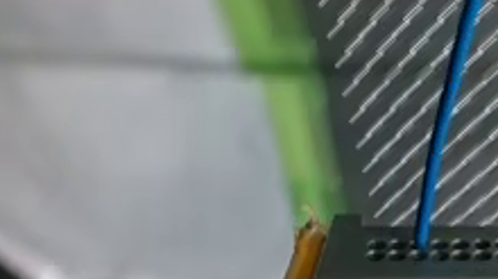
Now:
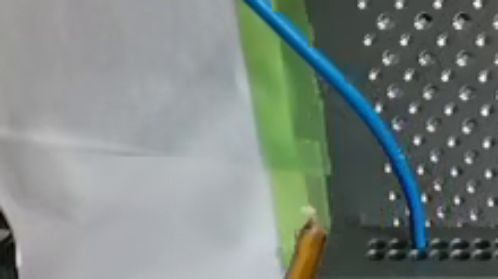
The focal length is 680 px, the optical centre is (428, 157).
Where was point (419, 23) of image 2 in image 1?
hidden
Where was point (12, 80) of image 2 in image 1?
[115, 253]
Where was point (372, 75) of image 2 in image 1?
hidden
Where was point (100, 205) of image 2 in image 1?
out of view
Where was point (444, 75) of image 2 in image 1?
hidden
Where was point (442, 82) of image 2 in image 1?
out of view
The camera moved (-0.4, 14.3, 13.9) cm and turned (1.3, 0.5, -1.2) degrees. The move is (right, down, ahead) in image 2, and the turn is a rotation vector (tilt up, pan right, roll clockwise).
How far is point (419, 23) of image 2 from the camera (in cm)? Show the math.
In image 1: hidden, so can't triangulate
Estimated depth ≈ 34.9 cm
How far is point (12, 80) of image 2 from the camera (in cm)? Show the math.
In image 1: (115, 253)
Lens distortion: small
With the camera's turn undone = (115, 253) rotated by (-1.3, -0.5, 1.2) degrees = (105, 263)
Shift in y = 263 - 80 = 183 px
Pixels from centre = 263 - 157 = 106 px
Depth = (focal length · move down - pixels from centre · move ahead) / shift = (680 · 14.3 - 106 · 13.9) / 183 = (9724 - 1473.4) / 183 = 8250.6 / 183 = 45.1 cm
